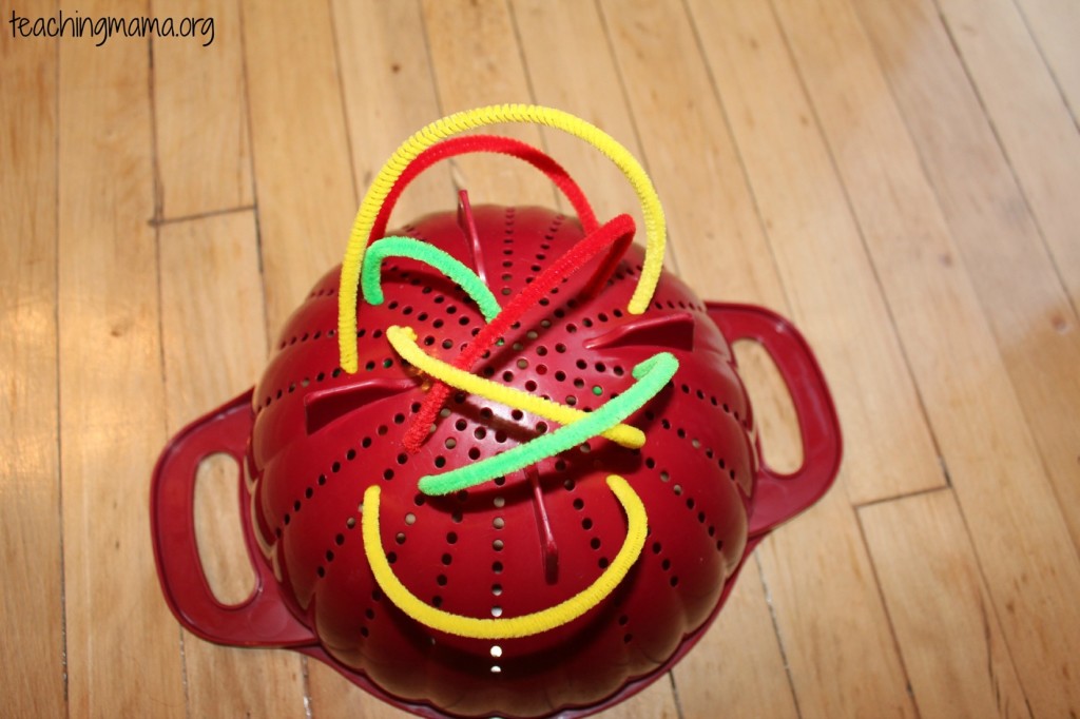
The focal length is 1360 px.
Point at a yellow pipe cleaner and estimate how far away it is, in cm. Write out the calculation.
Location: (467, 124)
Edges: (351, 237), (642, 170)
Apparent size = √((642 − 351)² + (237 − 170)²) = 299 px
Actual size ≈ 11.9 cm
Depth = focal length × actual size / apparent size = 1360 × 11.9 / 299 = 54.1 cm
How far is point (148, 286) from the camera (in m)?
0.718
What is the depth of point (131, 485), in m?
0.682
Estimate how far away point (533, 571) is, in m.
0.540
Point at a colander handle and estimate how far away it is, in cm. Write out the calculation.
Location: (185, 548)
Edges: (185, 428), (240, 645)
Apparent size = √((240 − 185)² + (645 − 428)²) = 224 px
Actual size ≈ 10.9 cm
Depth = focal length × actual size / apparent size = 1360 × 10.9 / 224 = 66.2 cm
